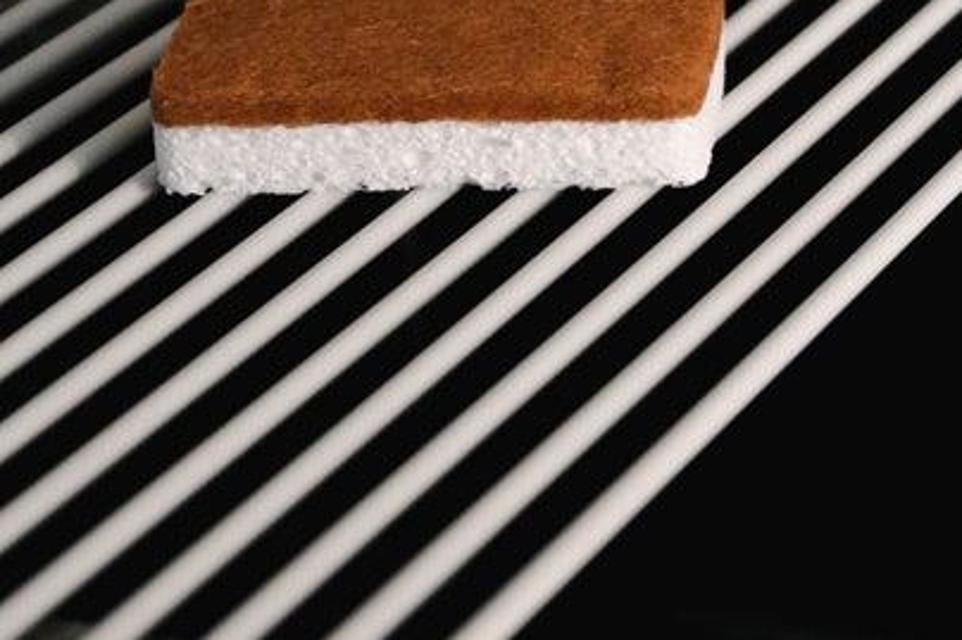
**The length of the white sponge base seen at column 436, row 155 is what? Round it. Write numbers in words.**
Eleven centimetres.

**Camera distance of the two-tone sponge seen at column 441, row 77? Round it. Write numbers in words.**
Ninety-three centimetres.

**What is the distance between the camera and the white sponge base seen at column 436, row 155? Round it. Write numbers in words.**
Ninety-three centimetres.

